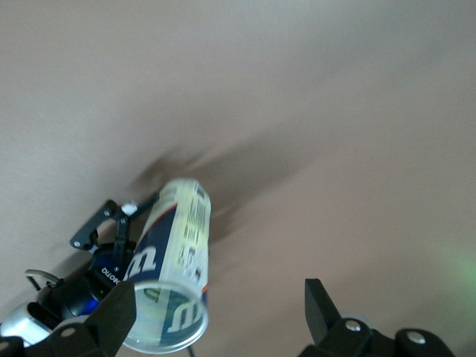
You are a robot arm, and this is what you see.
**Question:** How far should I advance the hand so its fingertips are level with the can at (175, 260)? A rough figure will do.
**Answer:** 6 cm or so.

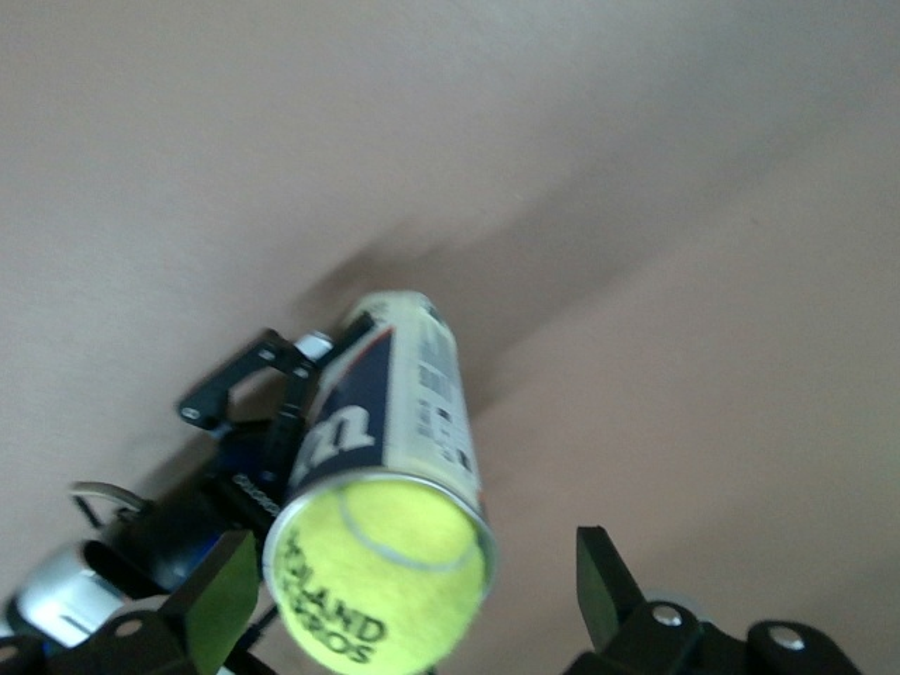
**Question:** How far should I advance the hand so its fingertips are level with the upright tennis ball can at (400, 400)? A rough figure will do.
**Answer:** 4 cm or so.

